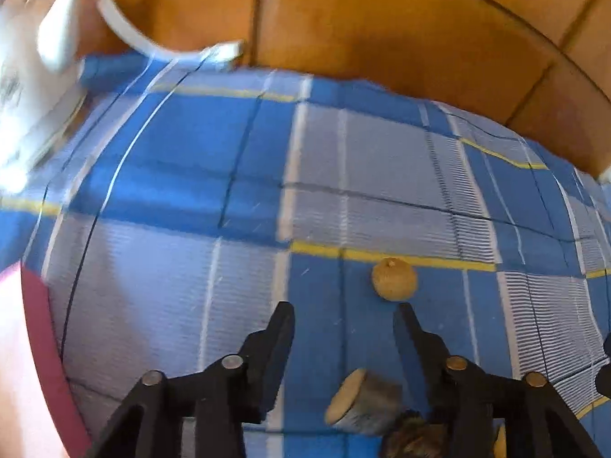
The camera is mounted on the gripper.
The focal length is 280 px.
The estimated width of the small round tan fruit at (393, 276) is 2.8 centimeters.
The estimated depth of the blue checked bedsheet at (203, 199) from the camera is 16.6 centimeters.
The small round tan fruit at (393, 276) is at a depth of 16.1 centimeters.
